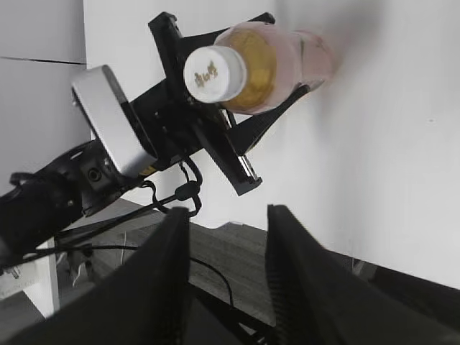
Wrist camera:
Locate the cap and estimate the distance from the camera (millimetres).
Answer:
(210, 74), 197mm
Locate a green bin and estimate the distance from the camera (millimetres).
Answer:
Not found
